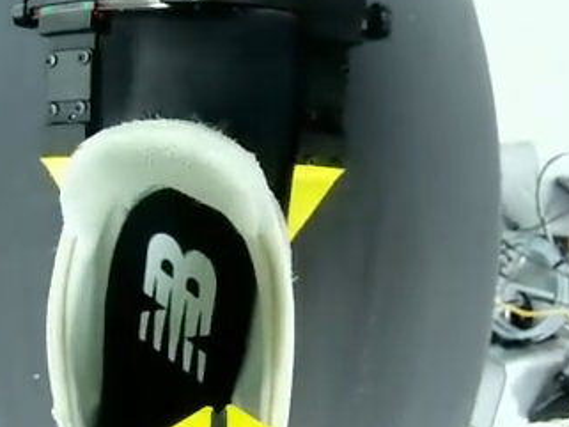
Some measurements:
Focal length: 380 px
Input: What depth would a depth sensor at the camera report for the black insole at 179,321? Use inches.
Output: around 5.5 in
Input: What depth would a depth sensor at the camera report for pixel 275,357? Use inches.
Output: around 4.0 in
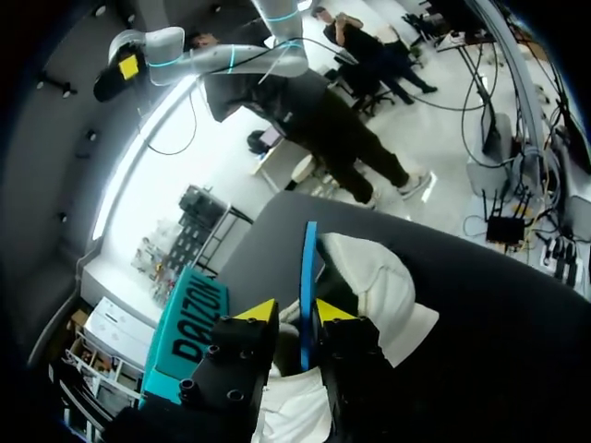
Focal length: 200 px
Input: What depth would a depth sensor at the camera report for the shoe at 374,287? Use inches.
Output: around 4.2 in
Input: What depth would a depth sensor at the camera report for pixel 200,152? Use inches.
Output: around 99.5 in
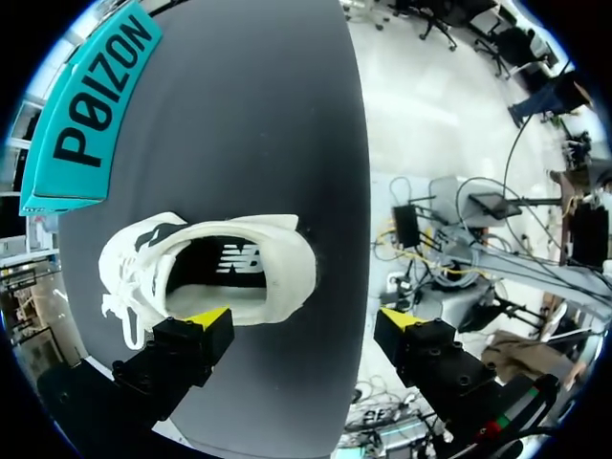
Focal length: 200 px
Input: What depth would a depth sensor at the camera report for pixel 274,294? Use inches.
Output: around 4.3 in
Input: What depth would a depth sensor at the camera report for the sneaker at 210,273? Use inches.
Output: around 7.1 in
